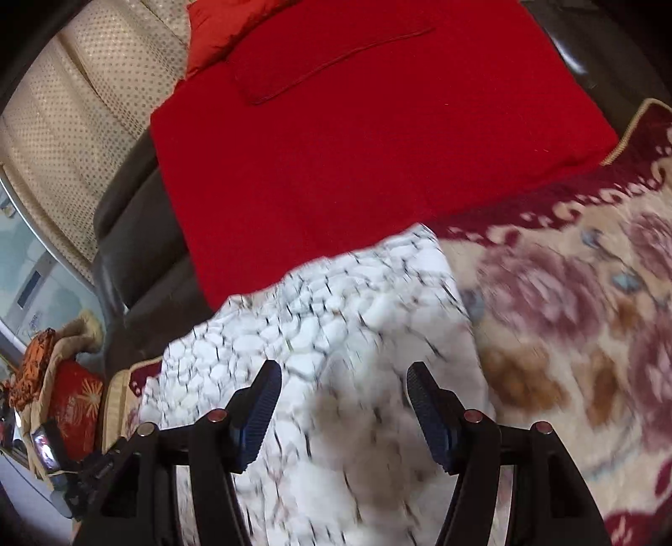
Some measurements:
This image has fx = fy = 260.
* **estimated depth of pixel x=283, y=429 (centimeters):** 19
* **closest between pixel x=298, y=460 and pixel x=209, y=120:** pixel x=298, y=460
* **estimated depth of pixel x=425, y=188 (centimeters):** 35
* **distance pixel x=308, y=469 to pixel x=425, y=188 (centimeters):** 37
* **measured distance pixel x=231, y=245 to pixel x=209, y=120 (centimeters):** 27
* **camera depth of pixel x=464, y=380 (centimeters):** 14
